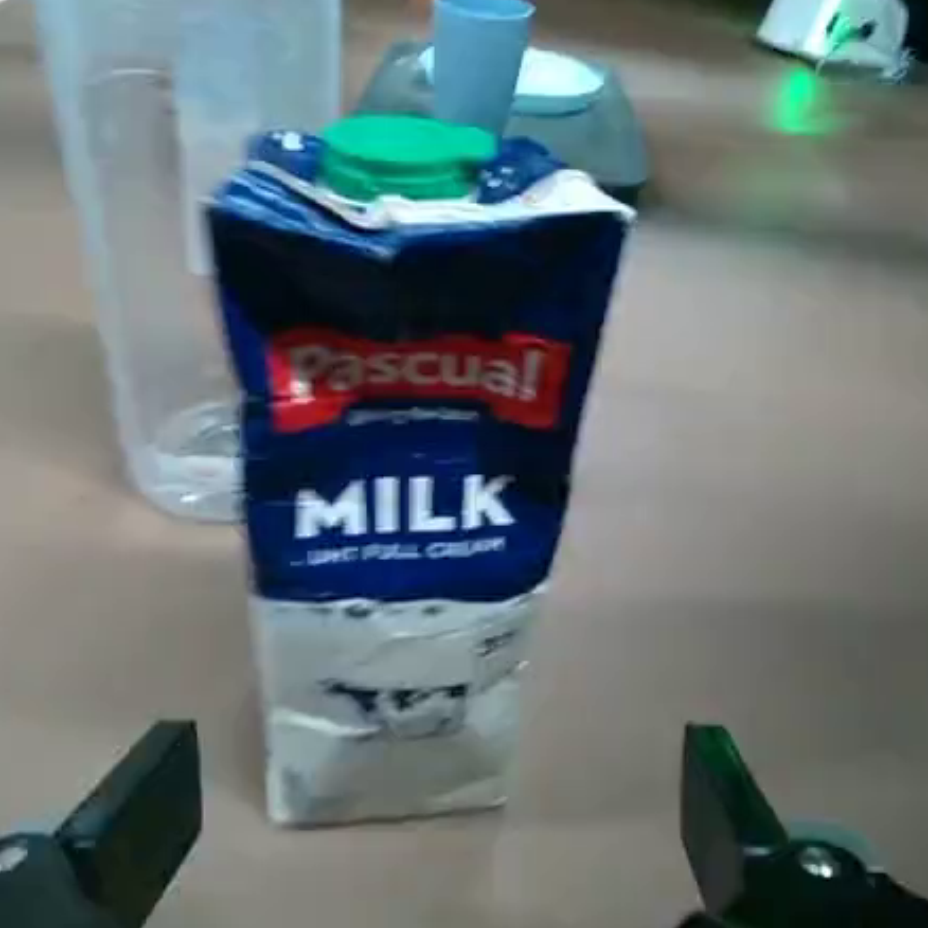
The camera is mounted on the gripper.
Query: How far do the arm's fingertips sit from the bottle seen at <181, 54>?
A: 10.3 centimetres
B: 20.6 centimetres
C: 41.2 centimetres
D: 5.2 centimetres
Result: B
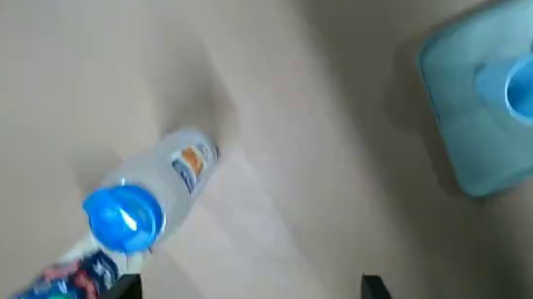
Query: How far do the arm's fingertips sit from the bottle seen at <143, 201>?
A: 57.3 centimetres
B: 34.0 centimetres
C: 20.1 centimetres
Result: C
